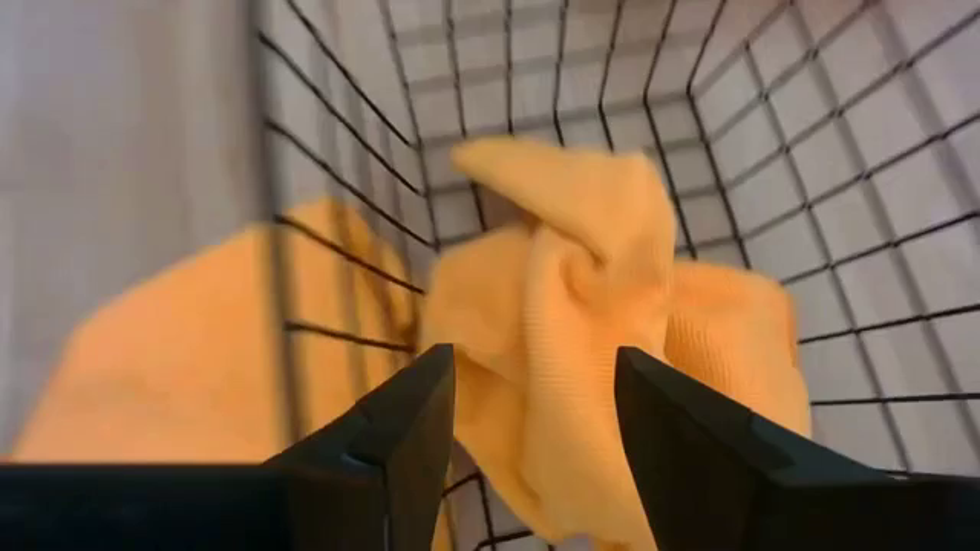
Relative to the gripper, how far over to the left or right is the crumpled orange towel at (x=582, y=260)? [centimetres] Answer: About 2.0 cm right.
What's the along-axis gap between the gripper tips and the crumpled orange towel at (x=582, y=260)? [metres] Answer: 0.067 m from the fingertips.
